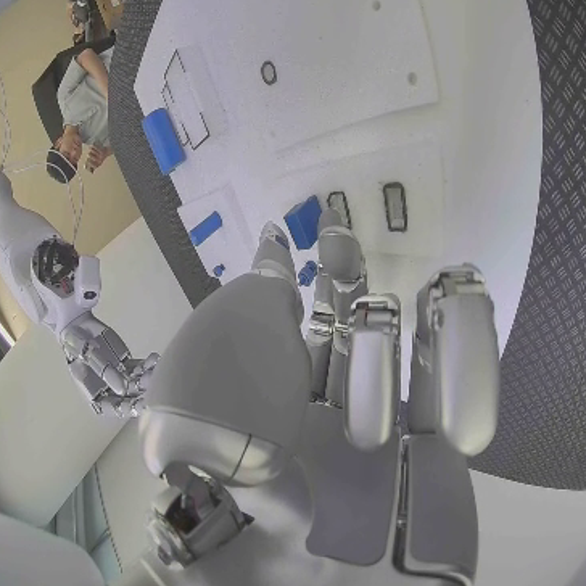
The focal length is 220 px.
In camera coordinates, the spot at [234, 213] has a depth of 8.2 inches.
In camera coordinates, the spot at [374, 239] has a depth of 5.1 inches.
In camera coordinates, the spot at [137, 470] has a depth of 40.8 inches.
